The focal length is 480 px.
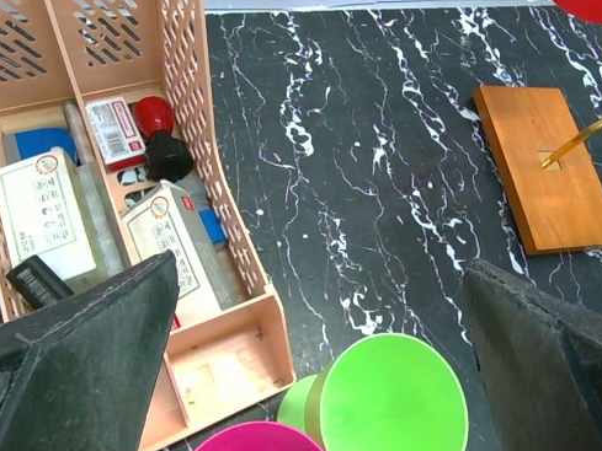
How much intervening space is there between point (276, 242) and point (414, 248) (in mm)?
140

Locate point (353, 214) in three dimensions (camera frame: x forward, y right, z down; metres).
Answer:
(0.484, 0.054, -0.011)

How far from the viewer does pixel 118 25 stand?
39.7cm

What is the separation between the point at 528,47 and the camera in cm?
64.3

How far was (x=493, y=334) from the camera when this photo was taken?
120mm

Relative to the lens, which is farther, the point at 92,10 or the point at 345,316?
the point at 345,316

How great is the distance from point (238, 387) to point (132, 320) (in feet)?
0.967

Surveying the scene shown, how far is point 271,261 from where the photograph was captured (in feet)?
1.469

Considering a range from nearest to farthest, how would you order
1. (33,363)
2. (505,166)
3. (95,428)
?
(33,363)
(95,428)
(505,166)

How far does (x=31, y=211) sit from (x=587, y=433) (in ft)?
1.275

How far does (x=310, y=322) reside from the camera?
1.418 feet

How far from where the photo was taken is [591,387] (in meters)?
0.075

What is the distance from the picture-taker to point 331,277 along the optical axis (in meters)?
0.453

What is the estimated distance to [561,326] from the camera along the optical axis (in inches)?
3.43

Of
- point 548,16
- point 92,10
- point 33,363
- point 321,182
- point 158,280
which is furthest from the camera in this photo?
point 548,16

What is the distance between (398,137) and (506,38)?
0.847 feet

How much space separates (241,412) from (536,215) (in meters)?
0.357

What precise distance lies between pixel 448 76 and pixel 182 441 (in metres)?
0.494

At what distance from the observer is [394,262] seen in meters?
0.472

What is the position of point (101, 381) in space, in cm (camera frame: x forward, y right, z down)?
(10.3, -4.2, 3.3)

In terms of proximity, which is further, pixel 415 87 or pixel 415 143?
pixel 415 87

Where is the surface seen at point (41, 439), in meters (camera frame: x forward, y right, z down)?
(0.082, -0.043, 0.035)
